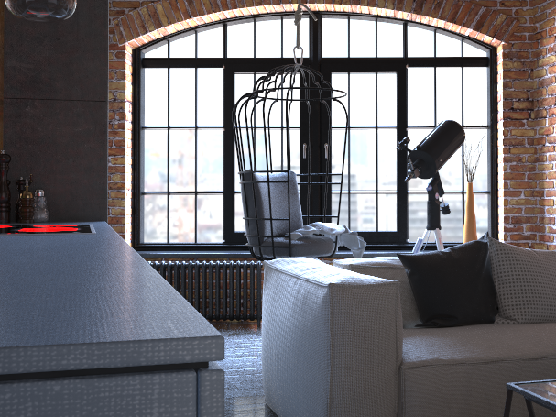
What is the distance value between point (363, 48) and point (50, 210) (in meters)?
41.6

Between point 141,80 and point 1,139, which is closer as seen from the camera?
point 1,139

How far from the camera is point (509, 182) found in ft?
20.0

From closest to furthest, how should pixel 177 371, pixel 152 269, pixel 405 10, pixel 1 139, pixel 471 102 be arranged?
pixel 177 371 → pixel 152 269 → pixel 1 139 → pixel 405 10 → pixel 471 102

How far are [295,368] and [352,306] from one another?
0.41m

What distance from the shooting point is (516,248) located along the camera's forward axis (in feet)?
11.5

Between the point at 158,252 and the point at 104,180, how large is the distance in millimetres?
2923

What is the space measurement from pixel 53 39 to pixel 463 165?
152 inches

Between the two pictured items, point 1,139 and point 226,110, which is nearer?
point 1,139

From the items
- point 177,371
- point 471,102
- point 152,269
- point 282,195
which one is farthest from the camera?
point 471,102

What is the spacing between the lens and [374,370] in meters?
2.77

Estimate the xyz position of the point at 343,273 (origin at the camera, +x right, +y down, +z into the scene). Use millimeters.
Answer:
(237, 236, 2954)

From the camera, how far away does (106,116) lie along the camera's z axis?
136 inches

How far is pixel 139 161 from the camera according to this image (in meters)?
6.53

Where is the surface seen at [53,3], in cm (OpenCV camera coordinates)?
(-64, -58, 234)

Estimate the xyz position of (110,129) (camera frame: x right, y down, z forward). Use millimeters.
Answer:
(-1282, -607, 6320)

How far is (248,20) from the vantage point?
6.50m

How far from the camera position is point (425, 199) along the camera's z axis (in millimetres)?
43337

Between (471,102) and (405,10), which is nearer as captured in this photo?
(405,10)

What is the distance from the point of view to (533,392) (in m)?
2.18

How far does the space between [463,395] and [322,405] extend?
19.7 inches

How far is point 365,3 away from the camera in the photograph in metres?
6.13

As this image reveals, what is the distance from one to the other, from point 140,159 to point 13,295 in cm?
578
